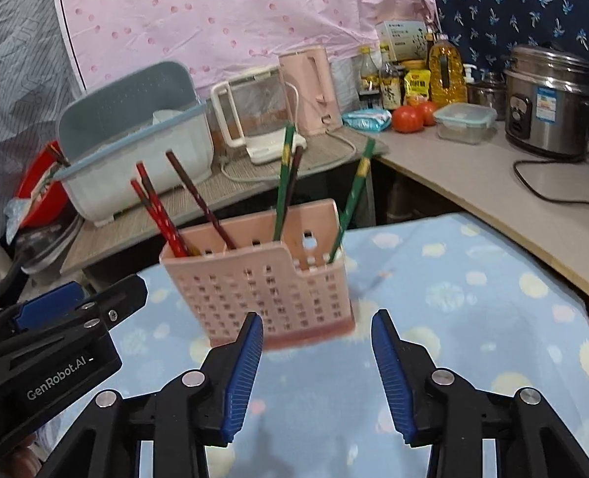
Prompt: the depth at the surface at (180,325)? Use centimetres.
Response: 41.3cm

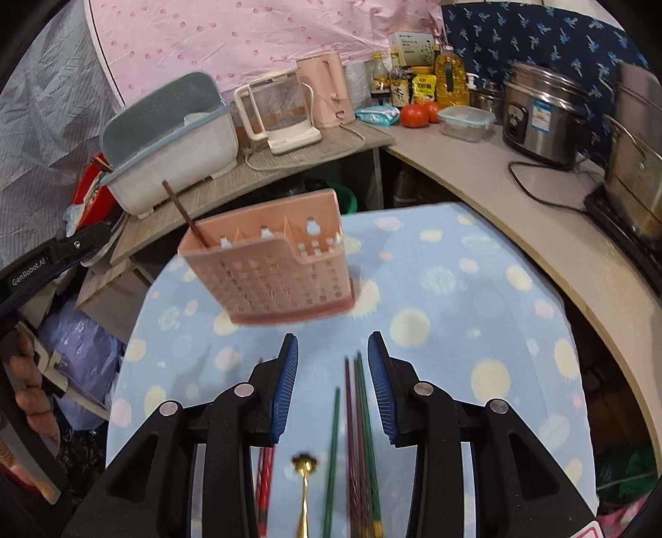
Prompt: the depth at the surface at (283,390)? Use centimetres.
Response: 8.6cm

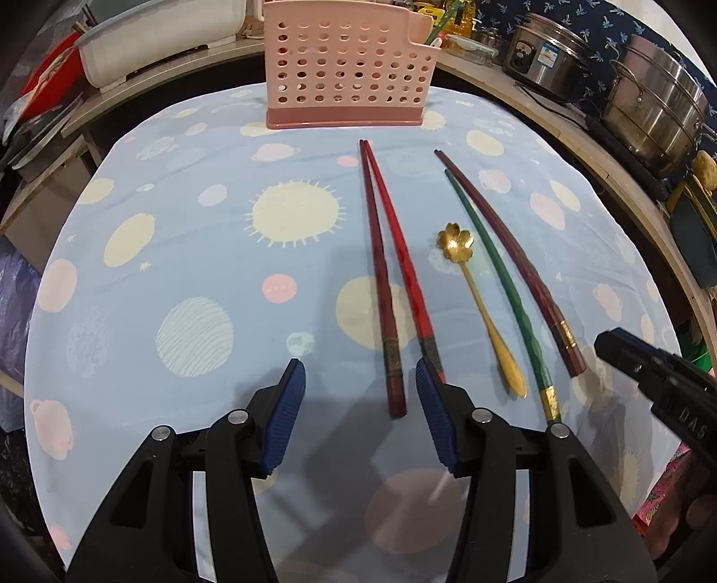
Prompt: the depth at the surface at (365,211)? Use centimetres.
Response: 19.0cm

